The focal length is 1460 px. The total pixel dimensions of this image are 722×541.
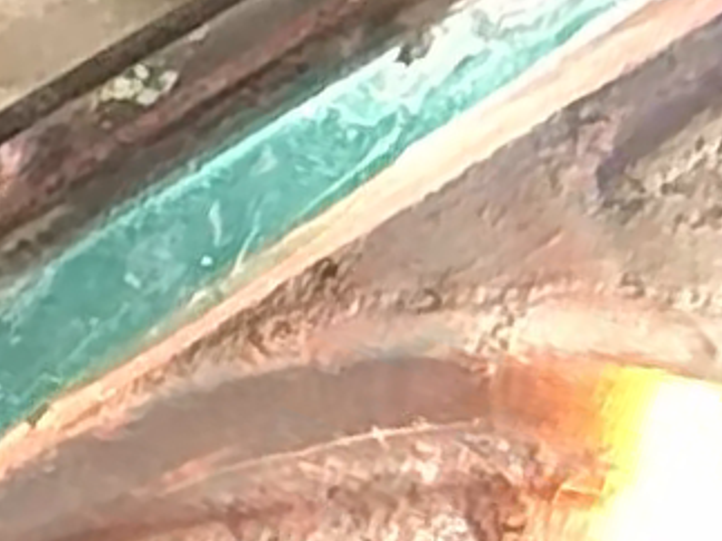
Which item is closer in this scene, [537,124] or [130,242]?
[130,242]

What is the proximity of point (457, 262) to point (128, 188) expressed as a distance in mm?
277

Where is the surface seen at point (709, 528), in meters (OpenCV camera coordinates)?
(0.140, 0.103, 0.582)

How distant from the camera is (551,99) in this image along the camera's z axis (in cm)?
53.7

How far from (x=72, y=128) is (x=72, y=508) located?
1.023ft

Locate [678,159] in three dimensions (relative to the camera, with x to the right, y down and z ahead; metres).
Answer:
(0.117, -0.041, 0.529)

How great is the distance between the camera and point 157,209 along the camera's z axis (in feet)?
0.84

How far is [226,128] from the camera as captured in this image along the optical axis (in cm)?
25.8

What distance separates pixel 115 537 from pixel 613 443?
0.20 m

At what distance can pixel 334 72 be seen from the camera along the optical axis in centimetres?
26.3

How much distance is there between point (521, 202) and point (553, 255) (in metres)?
0.03

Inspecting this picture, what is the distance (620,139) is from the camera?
1.770 ft

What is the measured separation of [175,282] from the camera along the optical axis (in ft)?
0.89

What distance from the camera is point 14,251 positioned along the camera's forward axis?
0.25 metres

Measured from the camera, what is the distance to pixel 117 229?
255mm

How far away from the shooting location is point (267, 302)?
1.700ft

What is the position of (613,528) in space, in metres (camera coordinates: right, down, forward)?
(0.103, 0.105, 0.593)

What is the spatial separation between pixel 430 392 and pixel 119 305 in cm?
29.8

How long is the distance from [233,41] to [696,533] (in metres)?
0.38
